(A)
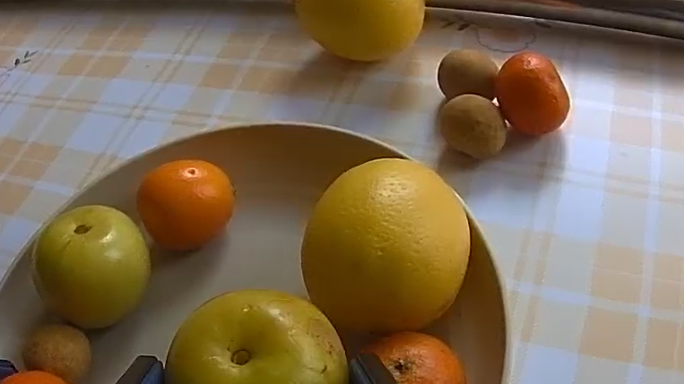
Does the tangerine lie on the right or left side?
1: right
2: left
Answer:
2
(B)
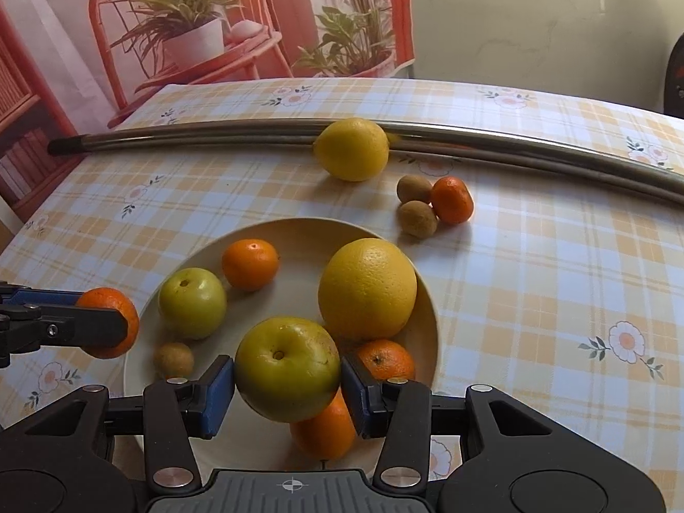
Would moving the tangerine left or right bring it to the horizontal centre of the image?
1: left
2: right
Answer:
1
